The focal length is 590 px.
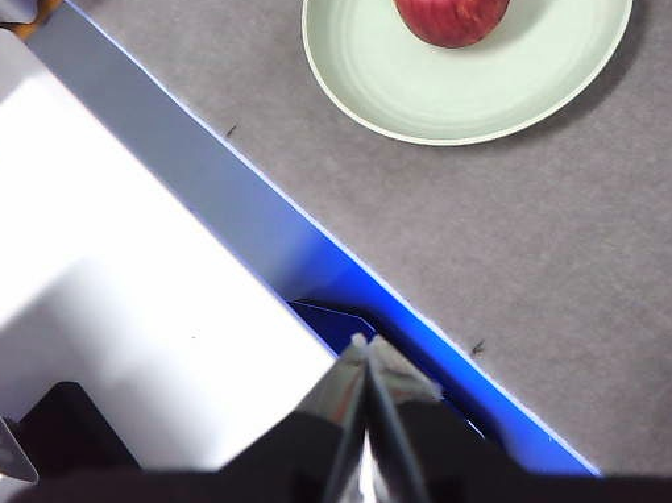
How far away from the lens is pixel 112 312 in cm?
40.2

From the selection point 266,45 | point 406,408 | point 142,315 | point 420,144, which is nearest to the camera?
point 406,408

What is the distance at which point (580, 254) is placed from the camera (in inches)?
12.79

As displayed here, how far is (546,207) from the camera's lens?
1.106 feet

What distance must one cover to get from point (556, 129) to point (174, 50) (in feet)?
0.92

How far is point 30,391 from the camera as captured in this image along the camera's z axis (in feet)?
1.33

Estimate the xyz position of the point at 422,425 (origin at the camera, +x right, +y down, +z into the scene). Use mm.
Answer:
(13, 27, 92)

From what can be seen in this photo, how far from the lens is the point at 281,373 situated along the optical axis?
0.36 metres

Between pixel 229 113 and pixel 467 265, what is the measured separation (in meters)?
0.20

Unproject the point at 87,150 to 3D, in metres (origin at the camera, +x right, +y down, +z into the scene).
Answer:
(-0.180, -0.074, 0.444)

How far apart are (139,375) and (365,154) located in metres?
0.20

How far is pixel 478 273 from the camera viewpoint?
339 millimetres

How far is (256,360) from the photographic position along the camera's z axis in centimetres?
36.3

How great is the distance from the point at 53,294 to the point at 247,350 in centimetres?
15.1

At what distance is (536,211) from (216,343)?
20.9cm

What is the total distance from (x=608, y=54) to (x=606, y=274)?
124 millimetres

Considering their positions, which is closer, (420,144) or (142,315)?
(420,144)

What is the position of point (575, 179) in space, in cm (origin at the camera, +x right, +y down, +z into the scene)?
(13.8, -4.2, 33.6)

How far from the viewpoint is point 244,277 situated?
38.0cm

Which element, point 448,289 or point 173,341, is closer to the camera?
point 448,289

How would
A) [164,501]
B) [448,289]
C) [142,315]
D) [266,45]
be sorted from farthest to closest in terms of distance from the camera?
[266,45], [142,315], [448,289], [164,501]

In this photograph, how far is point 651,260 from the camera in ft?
1.03

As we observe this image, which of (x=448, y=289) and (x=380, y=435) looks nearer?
(x=380, y=435)
